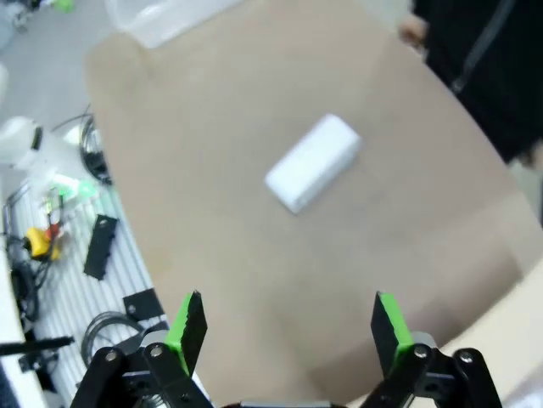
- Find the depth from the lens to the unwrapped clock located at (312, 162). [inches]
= 15.1
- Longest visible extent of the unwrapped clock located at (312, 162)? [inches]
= 5.2
